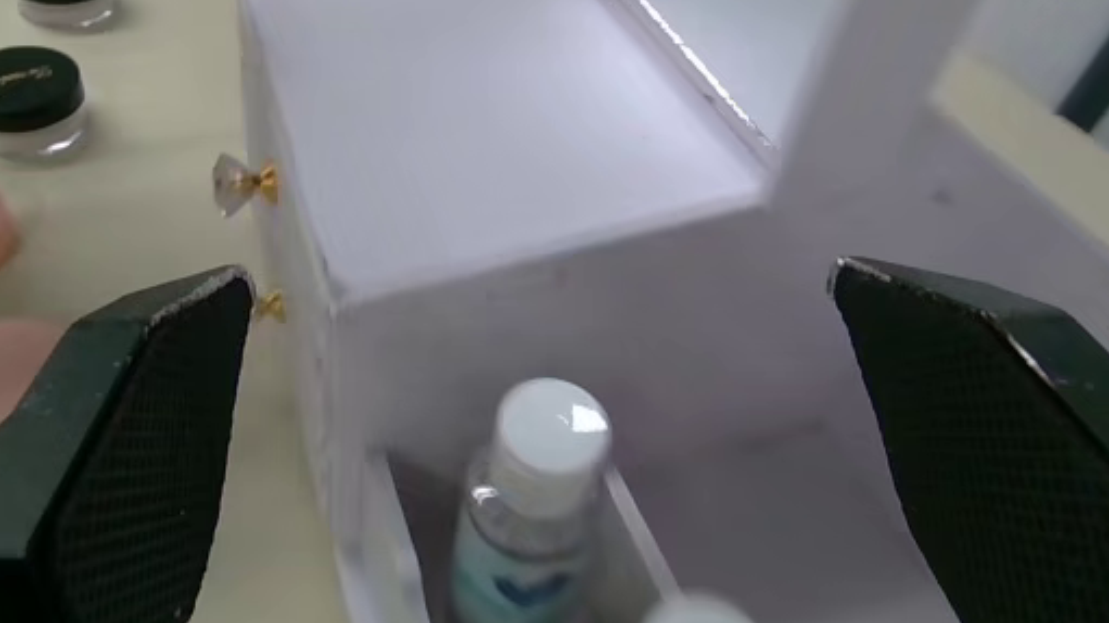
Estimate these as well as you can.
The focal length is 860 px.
To make 'the gold knob @ (x=239, y=181) is ___ the camera than the compact @ (x=22, y=90)' true, which would you put in the blank, farther from or closer to? Closer to.
From which side should air be blown at the compact @ (x=22, y=90) to move it away from the photo's middle, right or left? Right.
Suppose a depth sensor's output is colored so far things are bright and near things are dark. Which of the bottle cap @ (x=552, y=435) or the compact @ (x=22, y=90) shows up brighter? The compact.
To photograph it on a seamless paper sweep, which of the compact @ (x=22, y=90) or the bottle cap @ (x=552, y=435) would need the shorter sheet? The bottle cap.
Suppose another picture is butted against this photo's left edge. Is the gold knob @ (x=239, y=181) nearer that shared border than the opposite edge? Yes.
